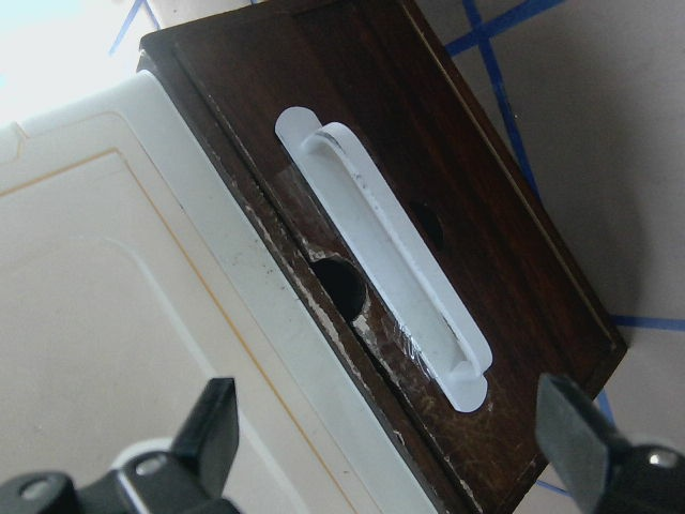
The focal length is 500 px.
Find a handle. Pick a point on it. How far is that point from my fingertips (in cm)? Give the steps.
Where the fingertips would meet: at (386, 376), depth ≈ 15.9 cm
Handle: at (346, 181), depth ≈ 27.5 cm
Forward = object depth − fingertip depth = 27.5 − 15.9 = 11.6 cm
Right of the fingertips ≈ -1.4 cm
Down from the fingertips ≈ -7.9 cm
Distance = √(forward² + right² + down²) = √(11.6² + (-1.4)² + (-7.9)²) = 14.1 cm
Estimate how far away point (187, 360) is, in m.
0.24
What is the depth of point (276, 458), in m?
0.25
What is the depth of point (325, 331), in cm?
27.4
